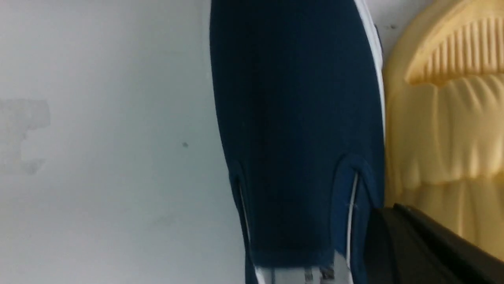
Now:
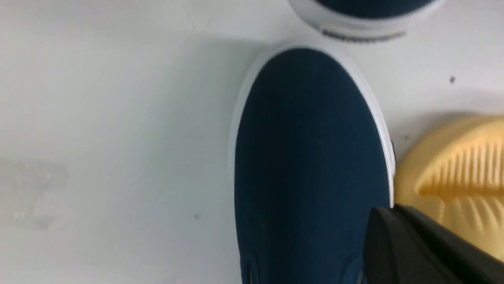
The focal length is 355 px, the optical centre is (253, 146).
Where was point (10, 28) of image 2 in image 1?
out of view
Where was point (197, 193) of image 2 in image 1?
[181, 117]
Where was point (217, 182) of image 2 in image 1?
[200, 103]
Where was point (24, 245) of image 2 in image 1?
[17, 190]
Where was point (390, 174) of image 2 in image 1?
[379, 70]
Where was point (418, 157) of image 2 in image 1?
[407, 46]
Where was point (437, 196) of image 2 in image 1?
[430, 83]
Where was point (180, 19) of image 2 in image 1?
out of view
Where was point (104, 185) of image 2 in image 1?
[85, 120]
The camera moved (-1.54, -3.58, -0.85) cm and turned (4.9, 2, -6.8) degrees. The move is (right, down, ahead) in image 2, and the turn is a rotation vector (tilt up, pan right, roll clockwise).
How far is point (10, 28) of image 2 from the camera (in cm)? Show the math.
Match in image 1: out of view, so can't triangulate
Estimated depth ≈ 23.0 cm
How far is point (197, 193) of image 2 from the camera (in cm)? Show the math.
Match in image 1: (181, 117)
Lens distortion: small
Corrected for the turn = (181, 117) rotated by (-4.9, -2, 6.8) degrees = (171, 138)
Shift in y = 138 - 193 = -55 px
Pixels from centre = 138 - 146 = -8 px
Depth = (focal length * move down - pixels from centre * move ahead) / shift = (355 * (-3.58) - (-8) * (-0.85)) / (-55) = (-1270.9 - 6.8) / (-55) = -1277.7 / (-55) = 23.2 cm
